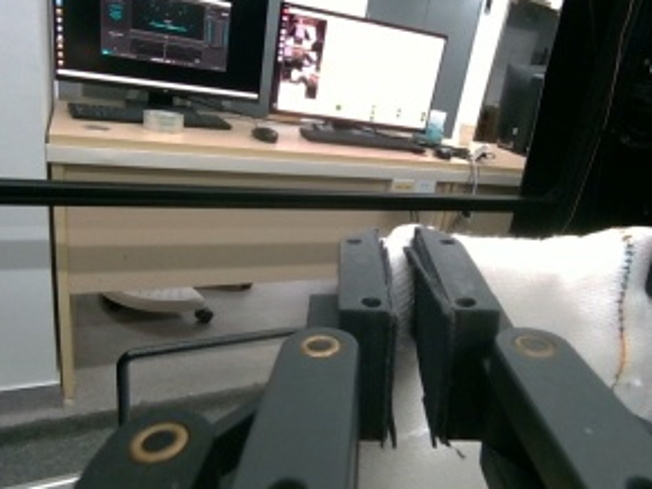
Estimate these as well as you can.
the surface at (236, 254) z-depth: 1442 mm.
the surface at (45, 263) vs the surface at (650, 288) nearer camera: The surface at (650, 288).
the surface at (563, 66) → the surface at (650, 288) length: 1362 mm.
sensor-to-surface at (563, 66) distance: 1294 mm.
